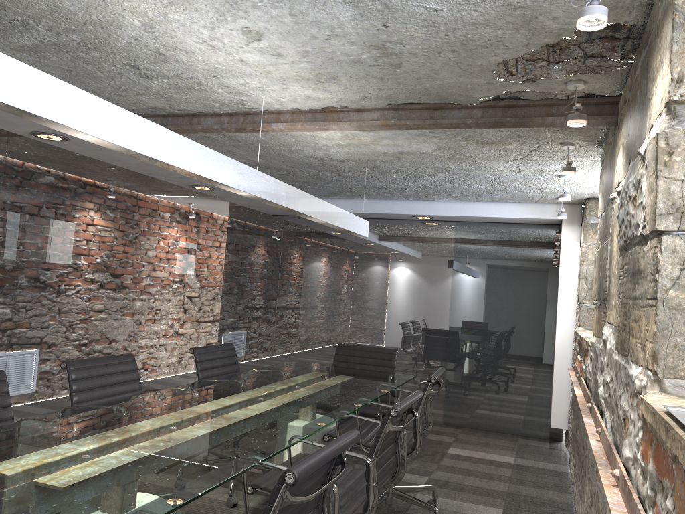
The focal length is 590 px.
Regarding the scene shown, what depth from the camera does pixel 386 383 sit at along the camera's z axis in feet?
11.6

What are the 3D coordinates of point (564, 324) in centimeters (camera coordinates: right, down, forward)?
(194, 59, 516)

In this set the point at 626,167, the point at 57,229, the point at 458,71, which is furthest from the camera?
the point at 57,229

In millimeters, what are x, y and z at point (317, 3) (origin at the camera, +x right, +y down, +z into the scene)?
(-80, -804, 1883)

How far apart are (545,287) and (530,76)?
3.55m

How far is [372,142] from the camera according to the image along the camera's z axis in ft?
11.8

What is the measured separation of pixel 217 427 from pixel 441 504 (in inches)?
76.8

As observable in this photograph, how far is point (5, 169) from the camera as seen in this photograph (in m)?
4.02

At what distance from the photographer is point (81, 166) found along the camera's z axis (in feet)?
15.3

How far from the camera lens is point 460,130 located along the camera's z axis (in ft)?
10.5

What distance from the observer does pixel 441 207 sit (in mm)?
5594

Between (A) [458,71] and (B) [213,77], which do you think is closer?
(A) [458,71]

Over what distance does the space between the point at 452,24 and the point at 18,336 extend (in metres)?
3.71

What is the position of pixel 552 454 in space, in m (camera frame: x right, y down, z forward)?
(1.76, 1.66, 4.98)

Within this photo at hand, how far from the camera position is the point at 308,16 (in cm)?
198

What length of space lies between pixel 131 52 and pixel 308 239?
412cm

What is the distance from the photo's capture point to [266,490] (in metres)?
2.29

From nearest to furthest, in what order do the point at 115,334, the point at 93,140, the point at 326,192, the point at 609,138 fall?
the point at 93,140
the point at 609,138
the point at 115,334
the point at 326,192

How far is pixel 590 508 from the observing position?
8.70ft

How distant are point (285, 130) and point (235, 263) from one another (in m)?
3.80

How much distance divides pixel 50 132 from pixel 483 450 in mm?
3983

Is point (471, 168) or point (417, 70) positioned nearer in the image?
point (417, 70)

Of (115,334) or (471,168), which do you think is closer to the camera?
(471,168)
